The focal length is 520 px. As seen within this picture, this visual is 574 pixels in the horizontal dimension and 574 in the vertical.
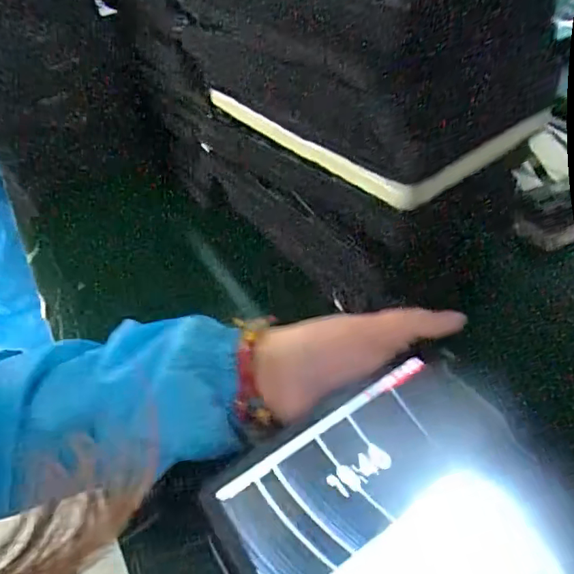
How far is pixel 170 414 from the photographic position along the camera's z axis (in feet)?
0.932

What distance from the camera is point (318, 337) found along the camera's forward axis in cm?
29.7

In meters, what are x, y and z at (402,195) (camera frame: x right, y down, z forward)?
(0.073, -0.058, 0.327)

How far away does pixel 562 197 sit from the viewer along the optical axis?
524 mm

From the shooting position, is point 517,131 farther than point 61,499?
Yes

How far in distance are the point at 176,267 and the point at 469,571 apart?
0.384 m

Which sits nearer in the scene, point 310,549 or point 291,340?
point 310,549

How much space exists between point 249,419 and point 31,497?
124 millimetres

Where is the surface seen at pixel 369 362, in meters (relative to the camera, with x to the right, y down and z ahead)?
(0.048, 0.043, 0.298)

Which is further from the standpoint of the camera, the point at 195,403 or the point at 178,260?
the point at 178,260

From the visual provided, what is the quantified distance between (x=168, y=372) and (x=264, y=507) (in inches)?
3.43

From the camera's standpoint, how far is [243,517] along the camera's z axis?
25.9 cm

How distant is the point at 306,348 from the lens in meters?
0.300

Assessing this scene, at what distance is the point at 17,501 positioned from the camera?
27.8cm

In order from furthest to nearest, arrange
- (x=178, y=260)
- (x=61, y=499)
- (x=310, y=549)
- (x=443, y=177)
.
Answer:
(x=178, y=260)
(x=443, y=177)
(x=61, y=499)
(x=310, y=549)

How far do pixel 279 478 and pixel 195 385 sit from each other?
67 mm

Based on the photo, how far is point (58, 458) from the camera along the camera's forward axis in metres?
0.283

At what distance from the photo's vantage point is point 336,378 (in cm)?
30.2

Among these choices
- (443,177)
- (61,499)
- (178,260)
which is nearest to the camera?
(61,499)

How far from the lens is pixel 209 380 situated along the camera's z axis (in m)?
0.287

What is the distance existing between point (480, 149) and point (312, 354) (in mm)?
176

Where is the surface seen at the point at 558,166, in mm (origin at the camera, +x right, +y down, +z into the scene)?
(327, -145, 622)

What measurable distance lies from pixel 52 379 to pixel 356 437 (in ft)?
0.576
